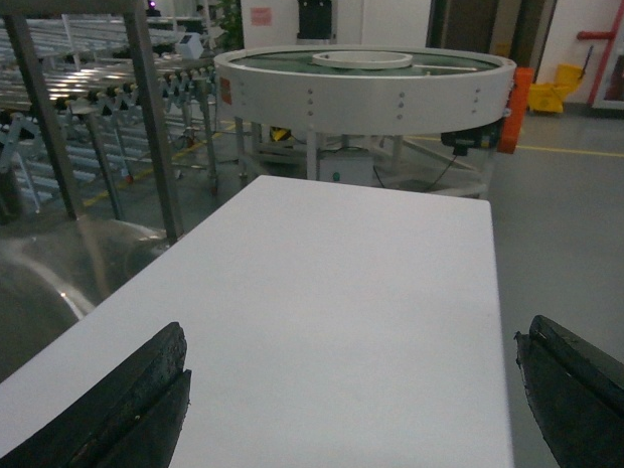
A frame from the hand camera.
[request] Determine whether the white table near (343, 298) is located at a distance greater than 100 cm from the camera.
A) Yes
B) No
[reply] B) No
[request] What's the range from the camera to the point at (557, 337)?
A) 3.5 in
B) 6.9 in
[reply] A) 3.5 in
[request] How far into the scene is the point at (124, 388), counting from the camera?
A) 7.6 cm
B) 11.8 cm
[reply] A) 7.6 cm
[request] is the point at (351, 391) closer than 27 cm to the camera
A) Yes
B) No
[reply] B) No
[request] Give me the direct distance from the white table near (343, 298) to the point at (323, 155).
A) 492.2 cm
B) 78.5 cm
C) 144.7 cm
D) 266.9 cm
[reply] C) 144.7 cm
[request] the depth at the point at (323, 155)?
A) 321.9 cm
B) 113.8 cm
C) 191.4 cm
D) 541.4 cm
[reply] C) 191.4 cm
